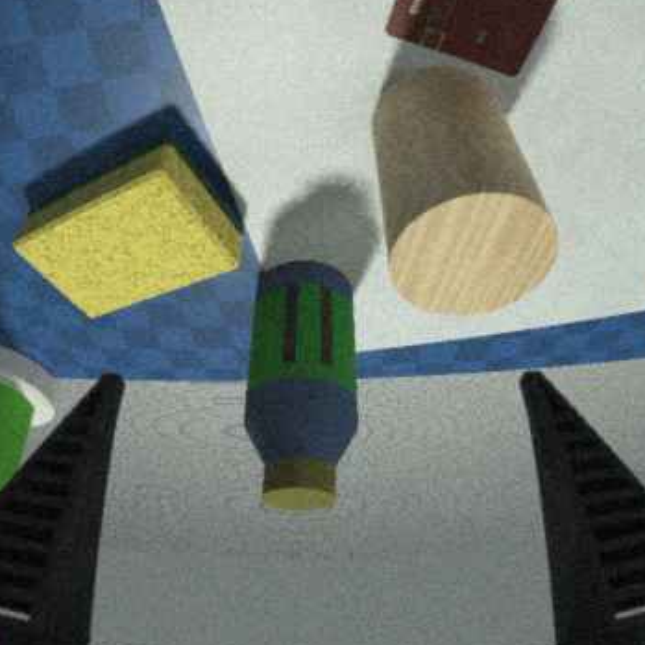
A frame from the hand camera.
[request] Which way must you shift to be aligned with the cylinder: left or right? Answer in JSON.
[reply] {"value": "right"}
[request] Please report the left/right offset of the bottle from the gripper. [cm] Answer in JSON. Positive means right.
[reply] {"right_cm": -0.6}
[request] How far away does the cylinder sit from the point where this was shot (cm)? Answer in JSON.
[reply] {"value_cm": 13.5}
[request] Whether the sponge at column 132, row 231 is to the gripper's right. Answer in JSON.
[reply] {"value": false}
